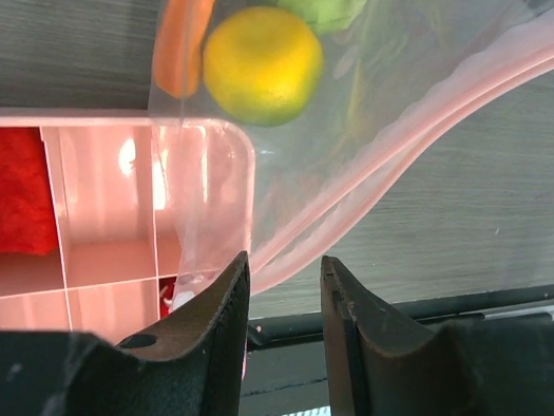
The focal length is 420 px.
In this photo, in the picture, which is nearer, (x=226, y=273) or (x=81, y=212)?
(x=226, y=273)

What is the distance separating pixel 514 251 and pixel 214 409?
59.8 centimetres

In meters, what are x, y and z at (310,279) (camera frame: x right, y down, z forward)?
(0.037, 0.077, 0.445)

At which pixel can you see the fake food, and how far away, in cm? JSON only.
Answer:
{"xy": [263, 64], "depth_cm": 23.7}

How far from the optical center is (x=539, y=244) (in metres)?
0.58

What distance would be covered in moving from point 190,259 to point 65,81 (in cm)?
15.4

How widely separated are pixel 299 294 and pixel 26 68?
1.027 ft

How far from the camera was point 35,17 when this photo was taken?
276 mm

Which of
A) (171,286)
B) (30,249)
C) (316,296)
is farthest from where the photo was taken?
(316,296)

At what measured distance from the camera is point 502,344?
0.107ft

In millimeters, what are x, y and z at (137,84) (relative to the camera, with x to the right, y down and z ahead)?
(-103, -92, 313)

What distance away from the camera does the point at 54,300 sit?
1.122ft

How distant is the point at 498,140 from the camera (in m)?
0.47

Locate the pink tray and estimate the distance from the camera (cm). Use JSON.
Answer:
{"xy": [88, 118], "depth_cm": 23.3}

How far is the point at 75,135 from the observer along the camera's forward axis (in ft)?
1.01

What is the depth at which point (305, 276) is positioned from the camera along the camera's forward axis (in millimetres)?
441

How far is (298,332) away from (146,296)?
7.23 inches

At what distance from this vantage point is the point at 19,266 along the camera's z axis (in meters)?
0.29

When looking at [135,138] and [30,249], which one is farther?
[135,138]
